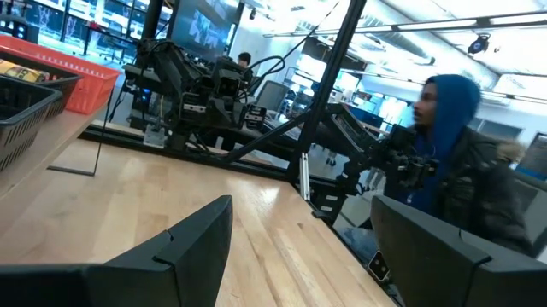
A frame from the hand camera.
Quick one: lateral offset from the jaws to the orange basket seen at x=90, y=96 in metres? Roughly is fine.
Roughly 0.28m to the left for the orange basket seen at x=90, y=96.

What direction, left or right, puts the gripper in line with the black basket seen at x=27, y=99?
Should be left.

Tell me how much farther the gripper must advance to line up with the black basket seen at x=27, y=99. Use metres. Roughly is fine.
Estimated 0.20m.

